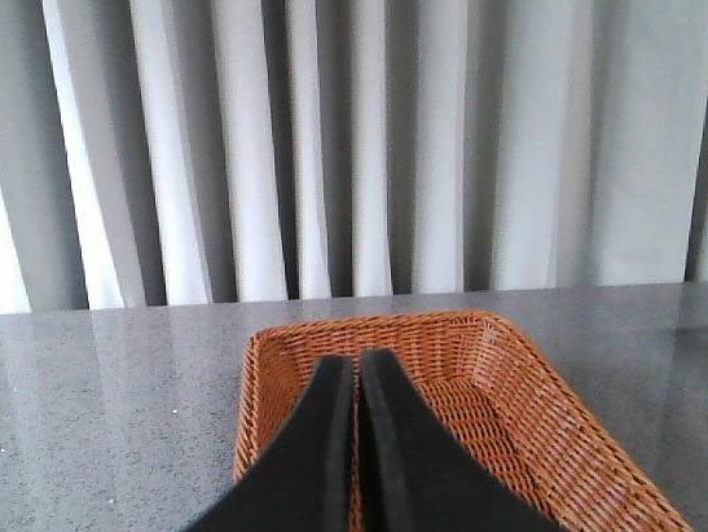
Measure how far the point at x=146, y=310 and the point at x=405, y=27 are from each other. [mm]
456 millimeters.
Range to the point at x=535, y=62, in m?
0.707 meters.
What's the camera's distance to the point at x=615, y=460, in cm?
39.7 centimeters.
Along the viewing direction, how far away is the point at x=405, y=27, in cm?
70.7 centimeters.
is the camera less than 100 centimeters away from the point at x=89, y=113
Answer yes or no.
Yes.
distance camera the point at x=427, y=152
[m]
0.747 meters.
